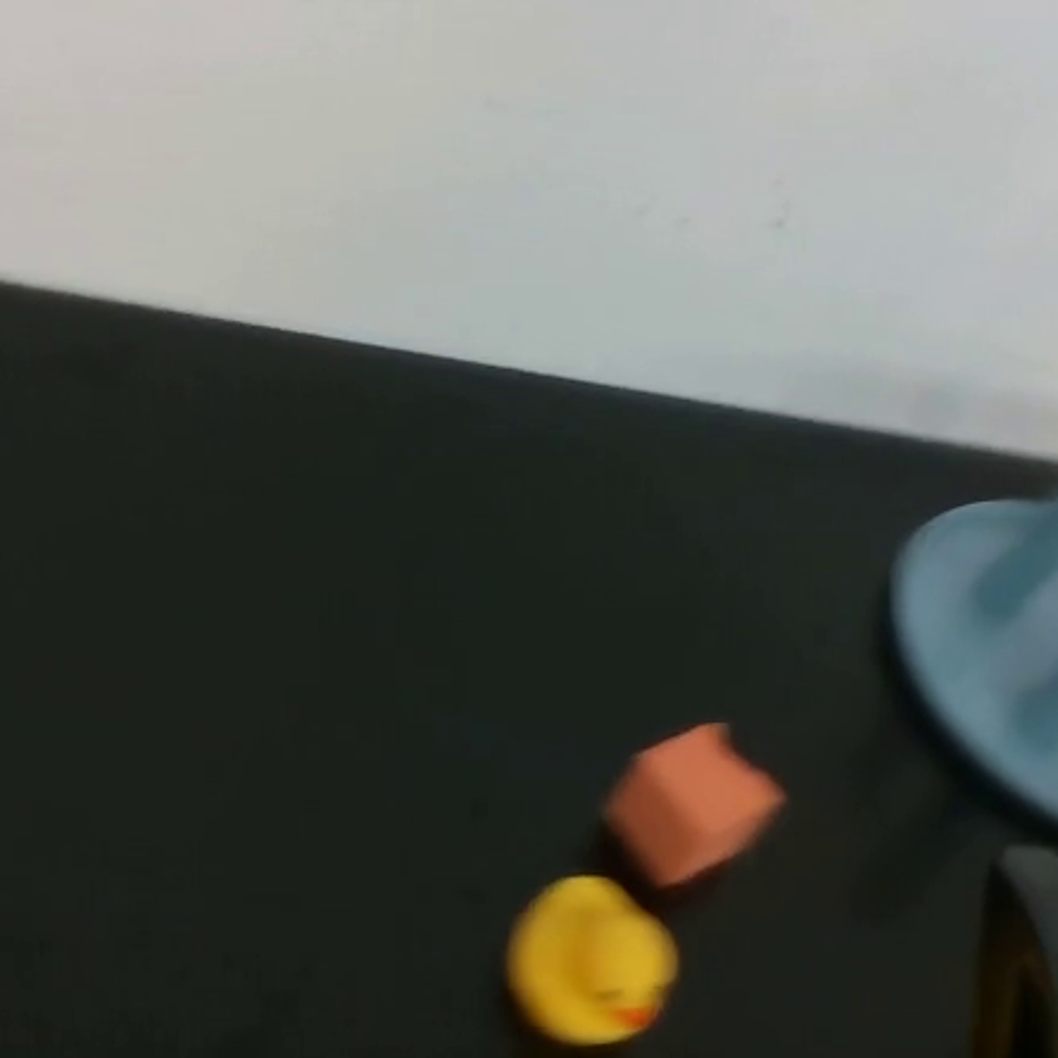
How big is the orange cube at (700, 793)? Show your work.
True span ≈ 5.4 cm
Endpoints: (628, 847), (743, 762)
Span in pixels = √((743 − 628)² + (847 − 762)²) = 143 px
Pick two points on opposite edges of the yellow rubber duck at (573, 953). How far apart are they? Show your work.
True span ≈ 5.3 cm
Endpoints: (525, 910), (649, 1021)
Span in pixels = √((649 − 525)² + (1021 − 910)²) = 166 px
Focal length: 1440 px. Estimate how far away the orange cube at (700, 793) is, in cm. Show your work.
Distance = focal length × true span ÷ span in pixels = 1440 × 5.4 ÷ 143 = 54.4 cm
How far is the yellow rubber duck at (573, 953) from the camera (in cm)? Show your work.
Distance = focal length × true span ÷ span in pixels = 1440 × 5.3 ÷ 166 = 46.0 cm
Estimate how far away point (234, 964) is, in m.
0.455
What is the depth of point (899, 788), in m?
0.601
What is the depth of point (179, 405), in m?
0.626
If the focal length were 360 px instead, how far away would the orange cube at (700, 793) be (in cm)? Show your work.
Distance = focal length × true span ÷ span in pixels = 360 × 5.4 ÷ 143 = 13.6 cm
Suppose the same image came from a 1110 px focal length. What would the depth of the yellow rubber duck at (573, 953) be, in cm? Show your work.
Distance = focal length × true span ÷ span in pixels = 1110 × 5.3 ÷ 166 = 35.4 cm
